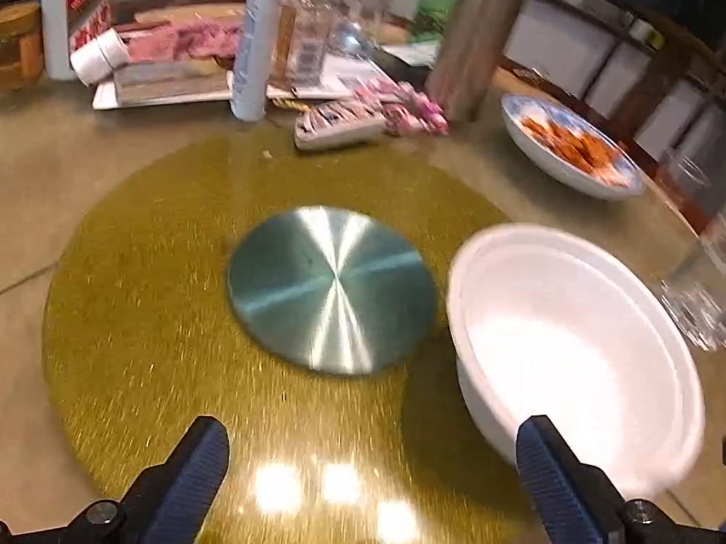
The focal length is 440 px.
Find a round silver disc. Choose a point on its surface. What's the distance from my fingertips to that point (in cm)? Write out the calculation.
Where the fingertips would meet: at (371, 417), depth ≈ 13.1 cm
Round silver disc: at (333, 288), depth ≈ 24.4 cm
Ahead = object depth - fingertip depth = 24.4 - 13.1 = 11.3 cm
Right of the fingertips ≈ -2.1 cm
Down from the fingertips ≈ -4.2 cm
Distance = √(ahead² + right² + down²) = √(11.3² + (-2.1)² + (-4.2)²) = 12.2 cm
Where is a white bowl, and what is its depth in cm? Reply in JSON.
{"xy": [573, 349], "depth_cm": 24.3}
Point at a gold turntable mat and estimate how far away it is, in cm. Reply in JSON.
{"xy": [164, 335], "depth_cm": 20.4}
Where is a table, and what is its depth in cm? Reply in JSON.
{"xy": [177, 136], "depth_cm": 32.6}
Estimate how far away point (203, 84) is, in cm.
34.5
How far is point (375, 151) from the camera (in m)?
0.349
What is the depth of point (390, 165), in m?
0.342
